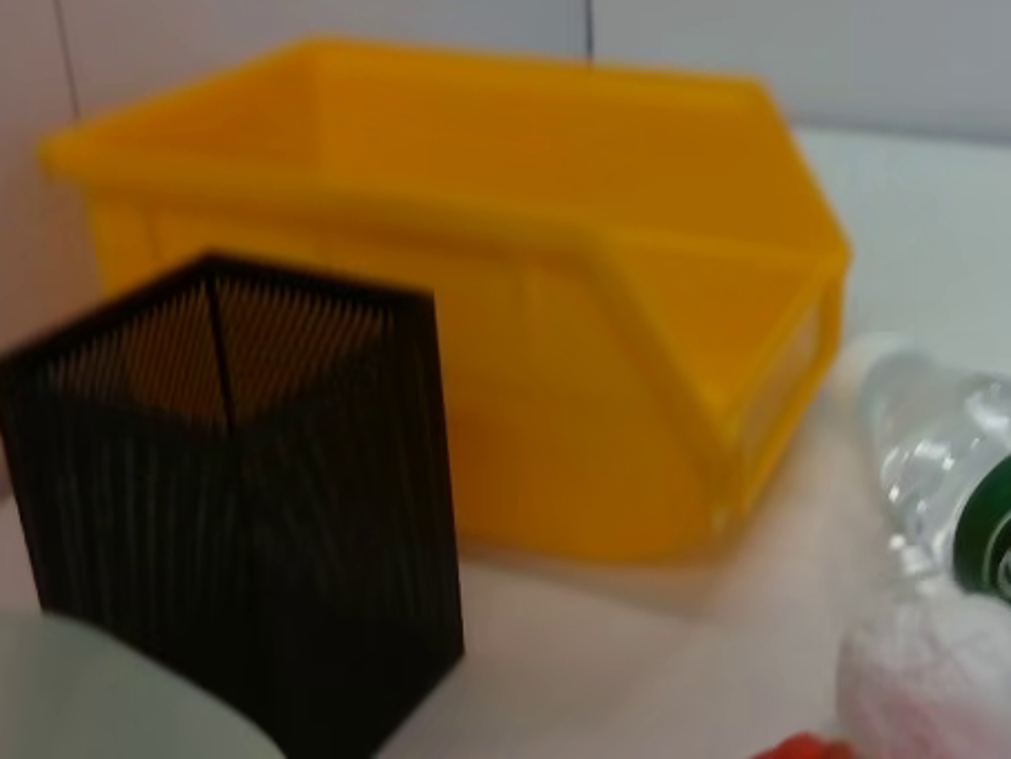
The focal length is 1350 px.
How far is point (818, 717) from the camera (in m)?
0.350
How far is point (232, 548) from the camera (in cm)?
28.2
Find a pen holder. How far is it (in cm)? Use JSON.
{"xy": [232, 515], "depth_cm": 27.7}
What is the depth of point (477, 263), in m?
0.365
